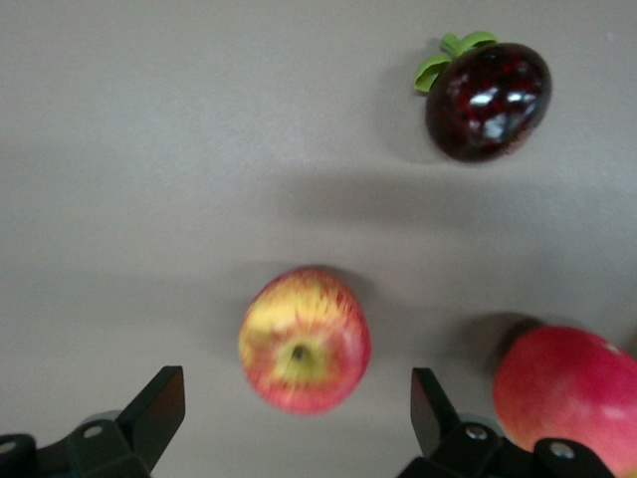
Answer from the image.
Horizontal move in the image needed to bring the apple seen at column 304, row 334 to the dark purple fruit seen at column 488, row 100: right.
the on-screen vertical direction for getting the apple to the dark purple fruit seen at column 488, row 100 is up
